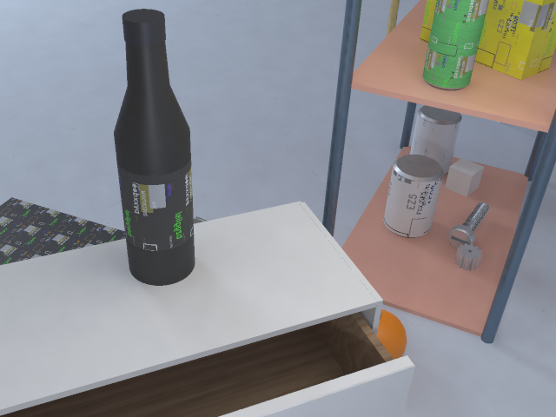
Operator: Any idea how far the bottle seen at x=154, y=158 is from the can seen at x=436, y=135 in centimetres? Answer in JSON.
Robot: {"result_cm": 70.2}
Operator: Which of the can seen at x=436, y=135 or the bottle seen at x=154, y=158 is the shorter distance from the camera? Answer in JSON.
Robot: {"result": "bottle"}
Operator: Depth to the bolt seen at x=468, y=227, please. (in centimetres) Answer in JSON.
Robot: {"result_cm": 96.9}
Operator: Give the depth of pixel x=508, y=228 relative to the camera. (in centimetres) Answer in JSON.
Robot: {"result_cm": 101.9}
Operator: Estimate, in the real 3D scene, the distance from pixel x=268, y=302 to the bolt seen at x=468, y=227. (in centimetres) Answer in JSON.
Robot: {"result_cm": 51.3}
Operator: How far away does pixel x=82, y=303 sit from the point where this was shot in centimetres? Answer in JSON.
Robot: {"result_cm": 54.2}
